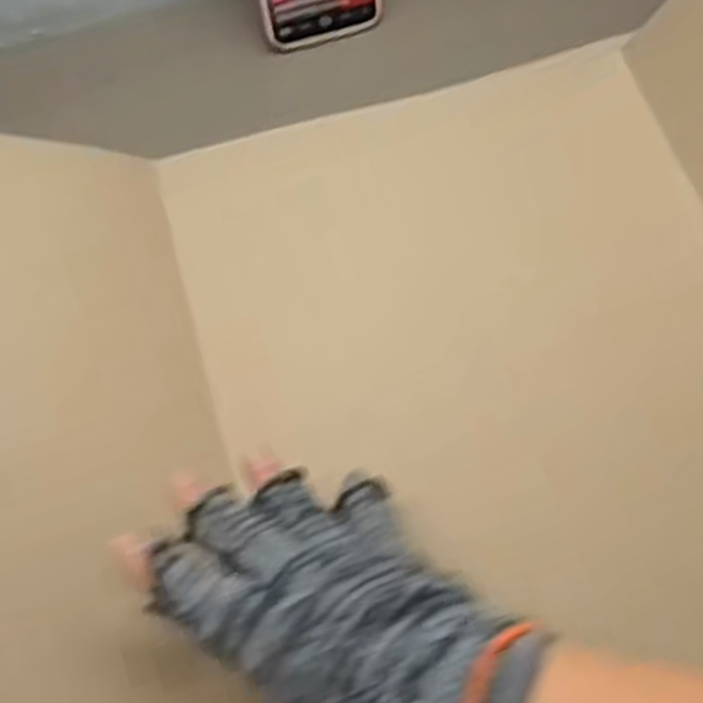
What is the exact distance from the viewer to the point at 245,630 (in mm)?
400

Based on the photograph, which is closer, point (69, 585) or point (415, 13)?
point (69, 585)

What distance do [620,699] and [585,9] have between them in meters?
0.738

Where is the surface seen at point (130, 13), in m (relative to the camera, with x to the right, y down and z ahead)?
(-0.152, -0.231, 0.698)

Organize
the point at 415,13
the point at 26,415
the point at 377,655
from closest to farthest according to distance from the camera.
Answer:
the point at 377,655 < the point at 26,415 < the point at 415,13

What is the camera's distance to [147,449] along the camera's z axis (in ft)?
1.670

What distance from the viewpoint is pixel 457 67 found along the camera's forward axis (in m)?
0.980

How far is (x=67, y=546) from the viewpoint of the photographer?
1.560 feet

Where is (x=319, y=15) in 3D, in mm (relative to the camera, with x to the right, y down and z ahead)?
(-21, -221, 671)

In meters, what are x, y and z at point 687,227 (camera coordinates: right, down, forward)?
(0.198, -0.073, 0.609)

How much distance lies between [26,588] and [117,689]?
5.8 cm

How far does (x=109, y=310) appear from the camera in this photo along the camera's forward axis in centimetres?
51.6

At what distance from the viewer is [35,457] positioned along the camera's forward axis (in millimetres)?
478

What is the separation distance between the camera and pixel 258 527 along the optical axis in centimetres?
43.4

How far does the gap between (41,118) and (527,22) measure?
1.528ft

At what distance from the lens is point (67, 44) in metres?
0.697

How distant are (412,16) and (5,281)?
1.909 ft

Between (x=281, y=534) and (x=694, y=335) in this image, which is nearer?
(x=281, y=534)

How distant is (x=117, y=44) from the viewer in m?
0.709

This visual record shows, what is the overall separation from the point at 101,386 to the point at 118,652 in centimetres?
12.1

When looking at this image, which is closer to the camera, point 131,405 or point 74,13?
point 131,405

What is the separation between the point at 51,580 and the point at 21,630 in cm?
2.5

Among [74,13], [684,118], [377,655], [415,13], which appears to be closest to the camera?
[377,655]
